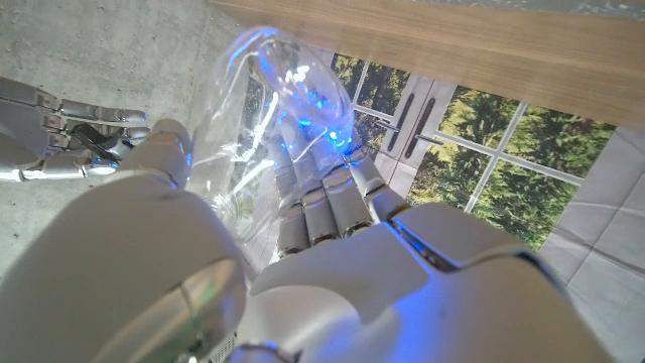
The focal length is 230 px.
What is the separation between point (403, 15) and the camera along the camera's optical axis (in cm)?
29.8

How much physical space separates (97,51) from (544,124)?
3.187ft

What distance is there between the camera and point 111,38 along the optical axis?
22.41 inches

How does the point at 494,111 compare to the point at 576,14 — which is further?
the point at 494,111

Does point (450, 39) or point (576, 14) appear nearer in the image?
point (576, 14)

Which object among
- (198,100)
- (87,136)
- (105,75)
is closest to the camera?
(87,136)

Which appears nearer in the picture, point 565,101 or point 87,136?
point 87,136

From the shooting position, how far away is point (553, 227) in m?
0.371

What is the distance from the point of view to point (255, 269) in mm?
849

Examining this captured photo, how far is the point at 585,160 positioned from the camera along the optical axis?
0.352 metres

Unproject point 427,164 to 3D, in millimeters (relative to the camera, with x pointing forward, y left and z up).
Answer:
(483, -236, 43)

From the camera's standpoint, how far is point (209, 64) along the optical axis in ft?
2.465

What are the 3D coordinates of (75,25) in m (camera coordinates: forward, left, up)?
(0.522, 0.559, 0.341)

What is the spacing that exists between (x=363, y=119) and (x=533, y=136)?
324 millimetres

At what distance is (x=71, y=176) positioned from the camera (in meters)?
0.239

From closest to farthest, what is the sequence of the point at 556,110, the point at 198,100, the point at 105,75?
the point at 556,110, the point at 105,75, the point at 198,100

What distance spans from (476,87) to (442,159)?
132 millimetres

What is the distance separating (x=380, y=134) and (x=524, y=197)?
0.951 ft

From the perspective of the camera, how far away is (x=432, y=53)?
36.8 cm

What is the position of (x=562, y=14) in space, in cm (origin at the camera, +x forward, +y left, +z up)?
(19.2, -20.8, 13.4)

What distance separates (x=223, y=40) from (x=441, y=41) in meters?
0.701

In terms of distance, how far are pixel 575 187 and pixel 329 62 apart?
0.567 meters

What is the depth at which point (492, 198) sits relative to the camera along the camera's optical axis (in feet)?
1.370
